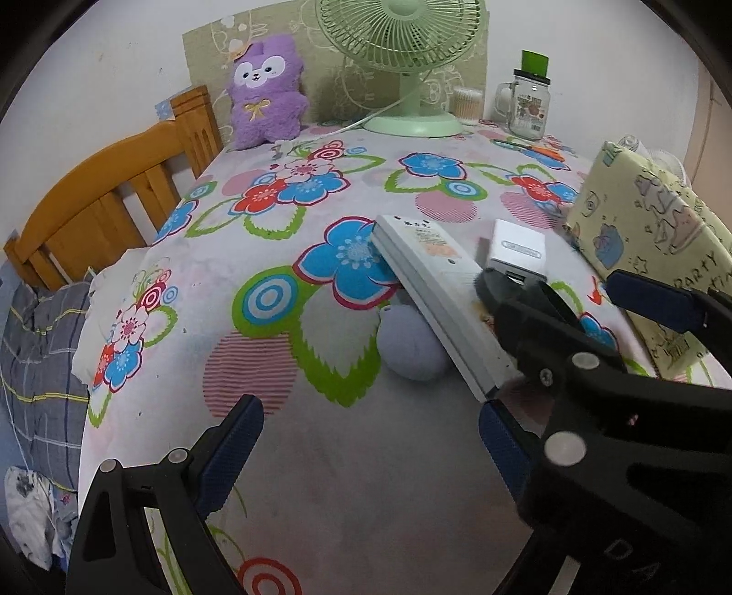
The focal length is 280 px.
| depth excess of the surface at (209, 222) over the surface at (149, 462) (centimeters) | 13.2 |
| d(the surface at (178, 419), the surface at (314, 276)) (centimeters) | 12.0 |
| farther from viewpoint the surface at (212, 489) vs the surface at (178, 419) | surface at (178, 419) |
| the surface at (314, 276) depth (from camera) (centimeters) | 17.6 |
| nearer item, the surface at (521, 452) vs the surface at (134, 381) | surface at (521, 452) |
